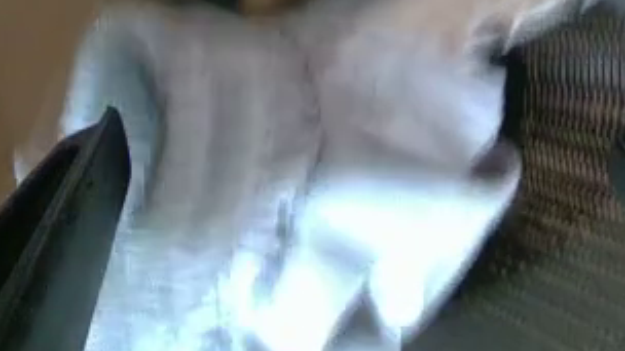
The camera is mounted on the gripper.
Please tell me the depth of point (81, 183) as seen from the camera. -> About 13.3 cm.
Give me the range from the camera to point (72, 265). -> About 12.5 cm.
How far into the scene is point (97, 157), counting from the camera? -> About 14.3 cm.
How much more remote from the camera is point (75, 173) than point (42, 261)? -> About 2.1 cm.
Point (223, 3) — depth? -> About 67.1 cm.
